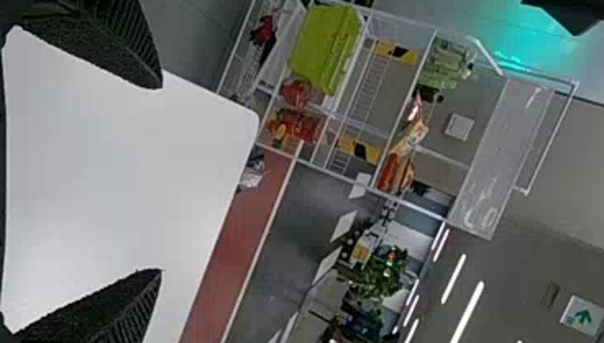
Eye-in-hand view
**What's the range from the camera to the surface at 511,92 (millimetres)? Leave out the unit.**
1568

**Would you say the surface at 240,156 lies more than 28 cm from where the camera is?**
Yes.

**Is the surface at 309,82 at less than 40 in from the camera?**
No.

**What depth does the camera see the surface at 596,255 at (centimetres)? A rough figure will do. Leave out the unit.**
310

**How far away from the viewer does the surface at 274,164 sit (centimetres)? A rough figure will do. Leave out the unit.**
292

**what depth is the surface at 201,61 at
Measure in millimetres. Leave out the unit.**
1608

